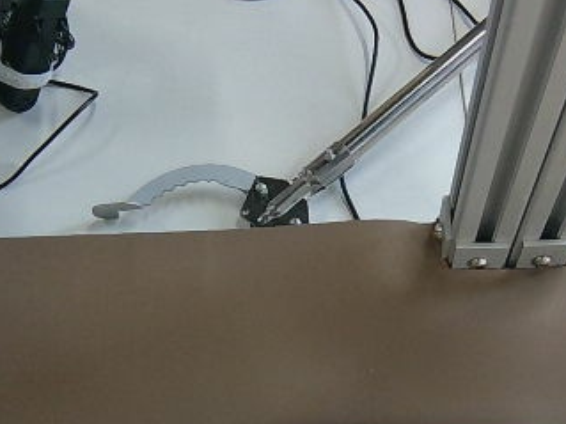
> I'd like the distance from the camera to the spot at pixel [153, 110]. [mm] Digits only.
639
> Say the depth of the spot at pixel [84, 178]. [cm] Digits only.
60.7
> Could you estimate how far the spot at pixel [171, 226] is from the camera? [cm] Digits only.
57.4
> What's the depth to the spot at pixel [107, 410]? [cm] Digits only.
39.6
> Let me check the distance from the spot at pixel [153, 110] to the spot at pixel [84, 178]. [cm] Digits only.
7.7
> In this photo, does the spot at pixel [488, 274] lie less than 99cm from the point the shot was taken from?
yes
